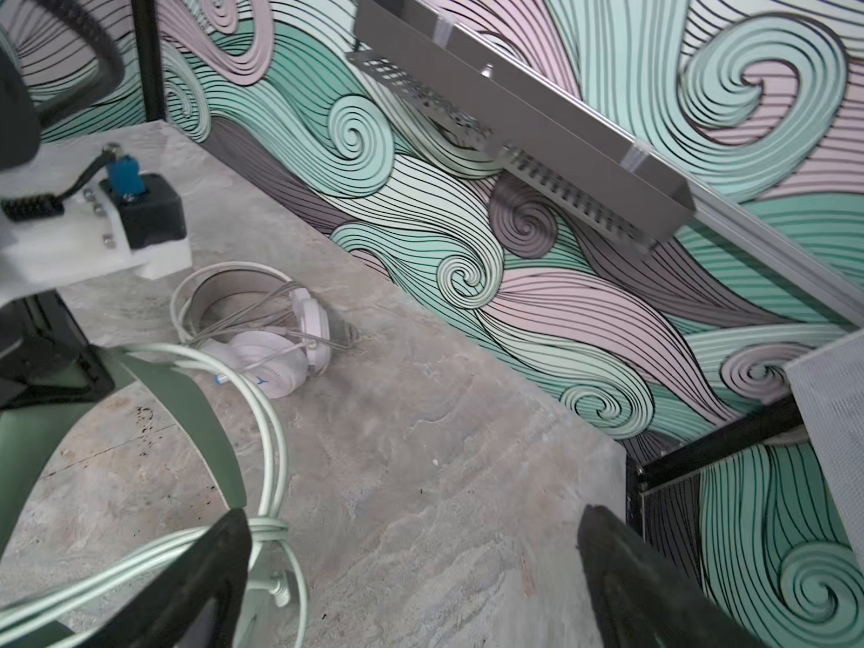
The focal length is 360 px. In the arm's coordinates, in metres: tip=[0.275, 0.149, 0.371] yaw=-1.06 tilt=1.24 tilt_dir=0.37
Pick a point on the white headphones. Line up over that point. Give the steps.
White headphones: pixel (276, 360)
Where the gripper would land: (264, 641)
Error right in the image ≈ -0.055 m (measured parallel to the ground, though from here the point appears right of the landing spot)
Error up in the image ≈ 0.231 m
Image right, in the arm's axes = (cos(yaw), sin(yaw)) = (cos(-1.06), sin(-1.06)) = (0.489, -0.872)
Image up, in the arm's axes = (-sin(yaw), cos(yaw)) = (0.872, 0.489)
Move = error right × image right + error up × image up = -0.055 × (0.489, -0.872) + 0.231 × (0.872, 0.489) = (0.175, 0.161) m
New position = tip + move = (0.275, 0.149) + (0.175, 0.161) = (0.450, 0.310) m
Distance to move = √(0.175² + 0.161²) = 0.238 m
Lined up already (within 0.02 m)? 0.238 ≥ 0.02, so no
